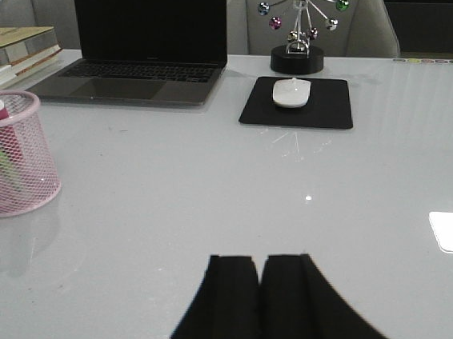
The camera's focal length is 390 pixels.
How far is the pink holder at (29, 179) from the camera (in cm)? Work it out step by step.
Real size ≈ 11.8 cm
Edges: (30, 93), (30, 210)
Apparent size = 210 − 93 = 117 px
Distance = focal length × real size / apparent size = 390 × 11.8 / 117 = 39.3 cm
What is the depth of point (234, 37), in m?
0.96
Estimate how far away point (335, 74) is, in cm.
75.2
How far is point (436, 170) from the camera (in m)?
0.46
